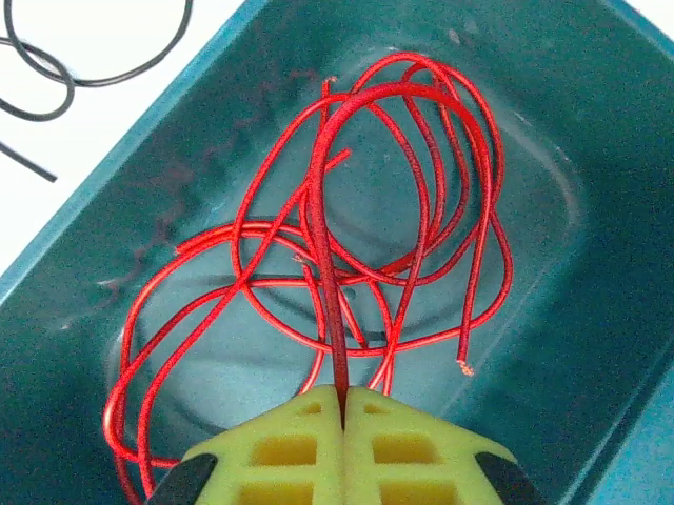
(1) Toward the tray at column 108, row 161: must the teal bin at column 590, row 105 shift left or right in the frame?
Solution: Left.
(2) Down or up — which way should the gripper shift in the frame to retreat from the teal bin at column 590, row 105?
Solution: Down.
